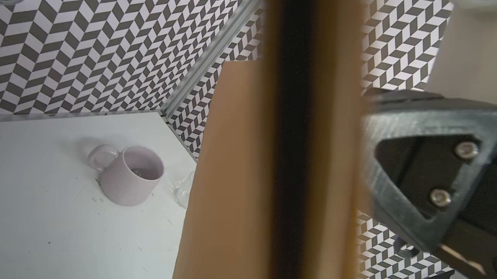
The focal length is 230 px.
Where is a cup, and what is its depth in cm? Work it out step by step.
Position in the image: (129, 178)
Endpoints: (125, 205), (126, 147)
Apparent span = sqrt((126 - 125)^2 + (205 - 147)^2) = 58 px
Actual span ≈ 11.6 cm
Distance = focal length * actual span / apparent span = 230 * 11.6 / 58 = 46.0 cm
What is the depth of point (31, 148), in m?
0.426
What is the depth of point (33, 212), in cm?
38.2
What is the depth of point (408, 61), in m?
0.591
